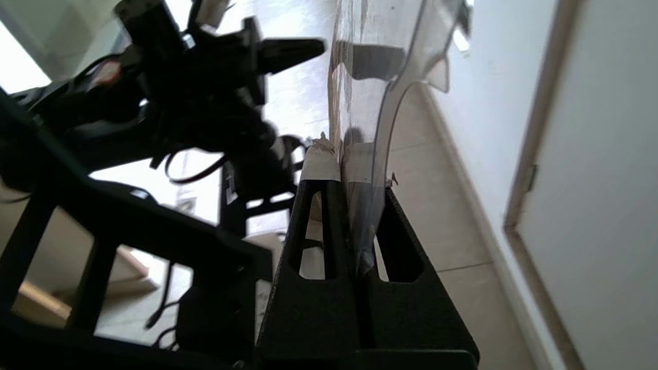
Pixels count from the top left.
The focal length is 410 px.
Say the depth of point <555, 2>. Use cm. about 70.4cm
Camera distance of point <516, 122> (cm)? about 97.1cm
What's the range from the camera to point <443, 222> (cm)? about 153.2cm
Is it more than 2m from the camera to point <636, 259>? nope
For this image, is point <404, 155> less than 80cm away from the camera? nope
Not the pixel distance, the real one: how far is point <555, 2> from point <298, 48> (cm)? about 54.3cm
